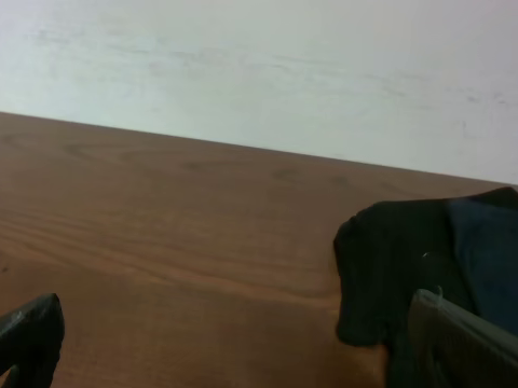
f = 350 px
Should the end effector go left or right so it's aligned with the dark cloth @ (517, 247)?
Right
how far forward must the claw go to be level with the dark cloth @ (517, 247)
About 20 cm
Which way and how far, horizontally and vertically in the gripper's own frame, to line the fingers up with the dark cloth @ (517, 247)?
Right 26 cm / down 11 cm
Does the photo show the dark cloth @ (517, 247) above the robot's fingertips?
Yes
